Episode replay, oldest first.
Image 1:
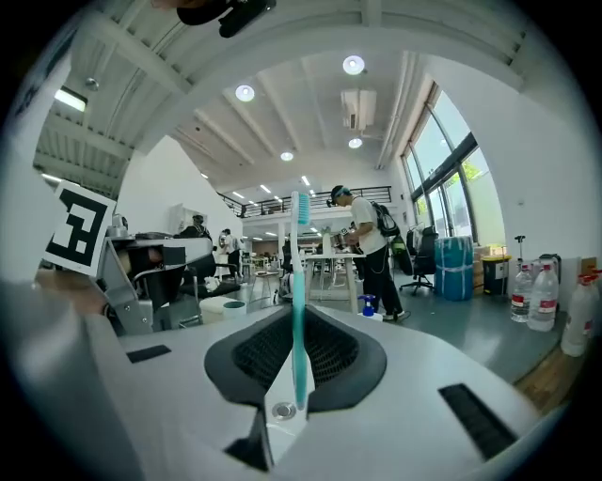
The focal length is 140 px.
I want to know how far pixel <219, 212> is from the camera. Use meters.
Close to 4.04 m.
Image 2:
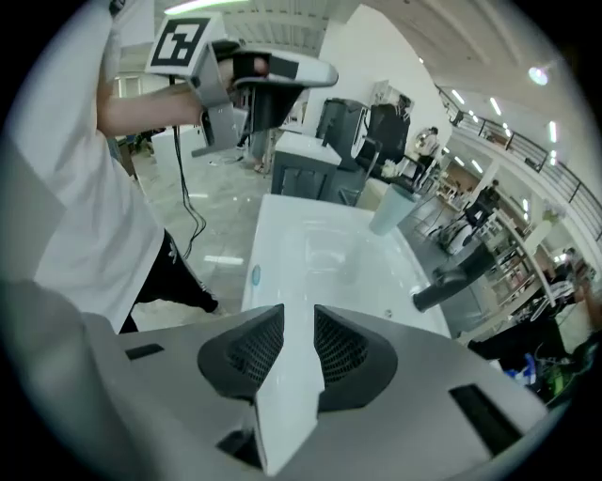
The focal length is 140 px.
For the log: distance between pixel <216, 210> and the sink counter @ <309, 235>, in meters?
Best guess: 1.34 m.
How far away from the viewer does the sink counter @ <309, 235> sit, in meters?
Close to 0.30 m.
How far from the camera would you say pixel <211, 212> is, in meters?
It's roughly 1.24 m from the lens.
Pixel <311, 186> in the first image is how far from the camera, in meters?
Close to 6.64 m.
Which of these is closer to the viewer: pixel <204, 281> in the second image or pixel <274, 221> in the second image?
It looks like pixel <274, 221> in the second image is nearer.
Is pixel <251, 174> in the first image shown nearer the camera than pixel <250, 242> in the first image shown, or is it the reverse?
Pretty sure it's pixel <251, 174> in the first image shown.
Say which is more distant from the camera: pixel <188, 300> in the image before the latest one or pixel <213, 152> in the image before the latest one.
Pixel <213, 152> in the image before the latest one is further.
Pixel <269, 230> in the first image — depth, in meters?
Around 7.38 m.
